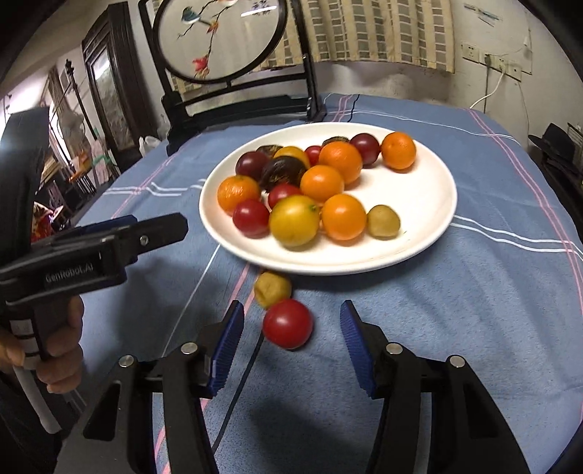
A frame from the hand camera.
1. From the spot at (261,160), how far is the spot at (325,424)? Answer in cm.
around 23.4 cm
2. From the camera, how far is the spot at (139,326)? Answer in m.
around 0.159 m
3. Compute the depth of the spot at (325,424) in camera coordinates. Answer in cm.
around 9.7 cm
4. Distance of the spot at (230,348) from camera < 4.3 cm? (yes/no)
no
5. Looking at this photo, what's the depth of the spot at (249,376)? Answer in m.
around 0.125 m
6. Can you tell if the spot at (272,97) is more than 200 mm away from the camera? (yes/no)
yes
